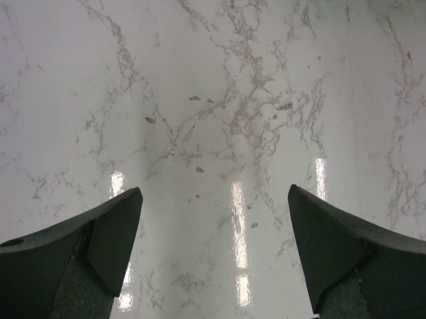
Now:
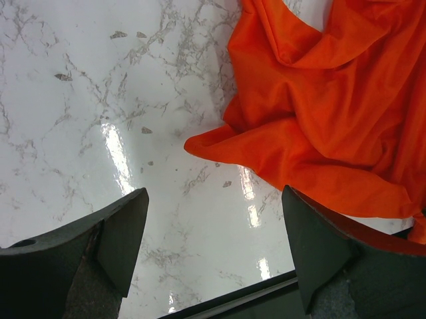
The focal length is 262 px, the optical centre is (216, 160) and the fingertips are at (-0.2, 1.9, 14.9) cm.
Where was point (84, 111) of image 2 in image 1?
[157, 147]
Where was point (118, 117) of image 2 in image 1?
[181, 155]
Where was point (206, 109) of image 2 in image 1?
[247, 161]
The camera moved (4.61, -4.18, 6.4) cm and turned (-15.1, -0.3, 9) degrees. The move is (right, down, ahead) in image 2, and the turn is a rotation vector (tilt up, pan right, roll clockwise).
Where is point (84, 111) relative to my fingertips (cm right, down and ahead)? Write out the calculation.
In image 1: (157, 147)
Lens distortion: small
Corrected for the turn = (157, 147) rotated by (15.1, 0.3, -9) degrees = (149, 86)
Shift in x = 149 - 84 = 65 px
Pixels from centre = 149 - 216 = -67 px
Depth = (focal length * move right - pixels from centre * move ahead) / shift = (262 * 4.61 - (-67) * 6.4) / 65 = (1207.82 - (-428.8)) / 65 = 1636.62 / 65 = 25.2 cm
Right of the camera = (x - centre x) * depth / focal length = (84 - 216) * 25.2 / 262 = -12.7 cm
Down from the camera = (y - centre y) * depth / focal length = (111 - 160) * 25.2 / 262 = -4.7 cm
From the fingertips = (right, down, depth) - fingertips = (-12.7, -4.7, 25.2) - (-0.2, 1.9, 14.9) = (-12.5, -6.6, 10.3) cm
Is that point where the fingertips would close? no
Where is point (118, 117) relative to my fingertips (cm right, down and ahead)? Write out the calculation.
In image 1: (181, 155)
Lens distortion: small
Corrected for the turn = (181, 155) rotated by (15.1, 0.3, -9) degrees = (175, 90)
Shift in x = 175 - 118 = 57 px
Pixels from centre = 175 - 216 = -41 px
Depth = (focal length * move right - pixels from centre * move ahead) / shift = (262 * 4.61 - (-41) * 6.4) / 57 = (1207.82 - (-262.4)) / 57 = 1470.22 / 57 = 25.8 cm
Right of the camera ≈ -9.8 cm
Down from the camera ≈ -4.3 cm
From the fingertips = (right, down, depth) - fingertips = (-9.8, -4.3, 25.8) - (-0.2, 1.9, 14.9) = (-9.6, -6.2, 10.9) cm
Is that point where the fingertips would close? no
